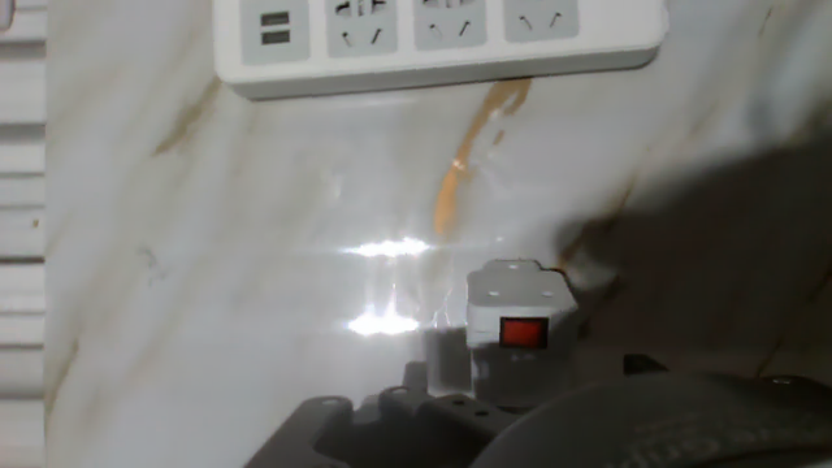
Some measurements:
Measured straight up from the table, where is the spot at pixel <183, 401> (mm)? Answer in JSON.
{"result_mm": 0}
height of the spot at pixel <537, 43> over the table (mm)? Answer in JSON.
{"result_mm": 30}
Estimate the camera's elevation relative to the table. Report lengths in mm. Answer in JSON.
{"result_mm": 305}
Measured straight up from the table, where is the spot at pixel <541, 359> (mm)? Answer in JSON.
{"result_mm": 70}
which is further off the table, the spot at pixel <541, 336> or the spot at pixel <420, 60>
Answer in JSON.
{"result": "spot at pixel <541, 336>"}
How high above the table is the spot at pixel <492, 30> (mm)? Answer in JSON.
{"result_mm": 31}
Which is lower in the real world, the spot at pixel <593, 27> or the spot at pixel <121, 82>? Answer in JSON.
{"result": "spot at pixel <121, 82>"}
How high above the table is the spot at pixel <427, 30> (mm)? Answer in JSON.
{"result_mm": 31}
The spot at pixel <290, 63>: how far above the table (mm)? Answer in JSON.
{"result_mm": 31}
